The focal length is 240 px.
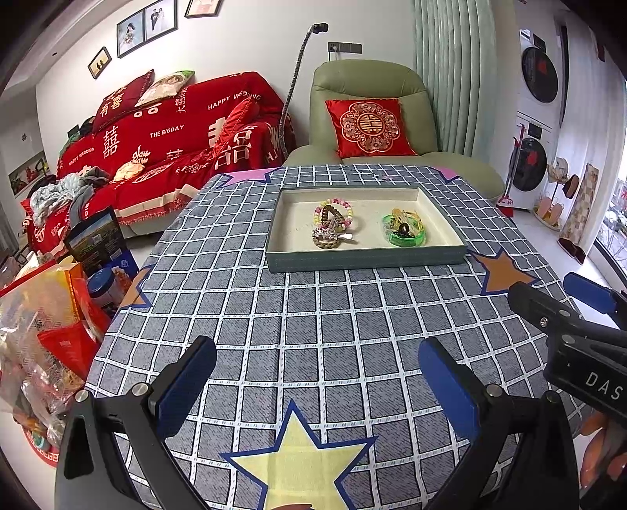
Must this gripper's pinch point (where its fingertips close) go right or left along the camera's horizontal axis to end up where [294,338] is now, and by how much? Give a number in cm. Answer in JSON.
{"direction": "left", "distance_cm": 2.3}

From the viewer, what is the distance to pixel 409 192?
463 millimetres

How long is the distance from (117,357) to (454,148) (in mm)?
1646

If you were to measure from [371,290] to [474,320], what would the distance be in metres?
0.139

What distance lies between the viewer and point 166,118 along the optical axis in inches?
49.51

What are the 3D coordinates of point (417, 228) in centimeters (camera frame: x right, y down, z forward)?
(16.2, -6.4, 36.2)

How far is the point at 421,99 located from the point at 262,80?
1.075 metres

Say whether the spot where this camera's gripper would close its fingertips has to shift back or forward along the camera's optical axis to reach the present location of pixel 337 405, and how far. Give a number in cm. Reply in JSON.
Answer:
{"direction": "forward", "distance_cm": 6.2}

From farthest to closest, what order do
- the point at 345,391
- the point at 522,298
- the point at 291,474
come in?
the point at 345,391 → the point at 291,474 → the point at 522,298

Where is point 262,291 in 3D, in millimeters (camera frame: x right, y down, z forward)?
(-69, 30, 302)

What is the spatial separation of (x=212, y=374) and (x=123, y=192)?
4.735 ft

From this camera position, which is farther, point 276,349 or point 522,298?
point 276,349

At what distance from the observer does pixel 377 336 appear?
0.246 meters

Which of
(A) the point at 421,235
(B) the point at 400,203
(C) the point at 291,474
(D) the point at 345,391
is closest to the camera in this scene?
(C) the point at 291,474

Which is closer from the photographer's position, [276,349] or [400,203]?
[276,349]

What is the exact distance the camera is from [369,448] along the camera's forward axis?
0.160 m

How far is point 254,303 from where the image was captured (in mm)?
288

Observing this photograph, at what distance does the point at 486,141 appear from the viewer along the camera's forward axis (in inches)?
35.97

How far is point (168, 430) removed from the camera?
0.186 ft

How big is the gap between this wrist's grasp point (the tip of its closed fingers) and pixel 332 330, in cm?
13.0

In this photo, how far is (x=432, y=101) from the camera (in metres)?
1.173

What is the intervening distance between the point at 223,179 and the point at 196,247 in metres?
0.338

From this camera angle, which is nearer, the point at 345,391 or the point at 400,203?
the point at 345,391

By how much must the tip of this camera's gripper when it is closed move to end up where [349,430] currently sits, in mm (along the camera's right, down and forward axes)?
(29, 105, 43)

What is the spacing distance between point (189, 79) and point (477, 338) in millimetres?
2214

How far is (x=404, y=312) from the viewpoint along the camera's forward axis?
267mm

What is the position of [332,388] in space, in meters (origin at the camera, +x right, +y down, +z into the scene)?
(0.015, 0.111, 0.206)
